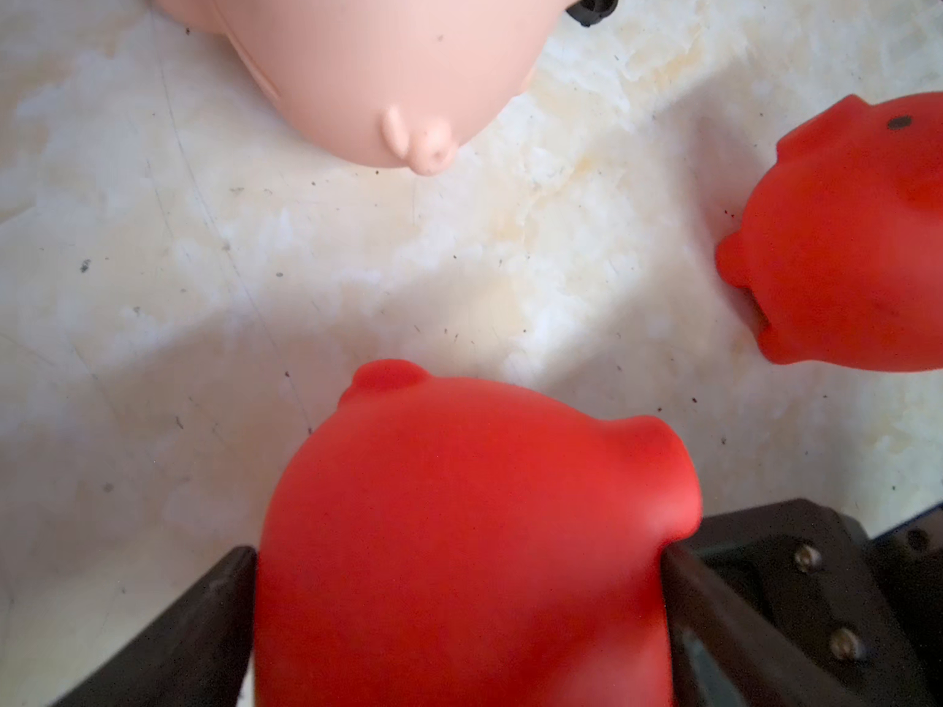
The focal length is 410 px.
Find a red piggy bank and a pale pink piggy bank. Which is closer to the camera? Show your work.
Red piggy bank: at (475, 519), depth ≈ 7.8 cm
Pale pink piggy bank: at (389, 59), depth ≈ 9.9 cm
Depths: 7.8 < 9.9
Closer: red piggy bank
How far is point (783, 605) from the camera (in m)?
0.13
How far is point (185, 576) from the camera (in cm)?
13.4
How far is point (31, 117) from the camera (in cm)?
13.3
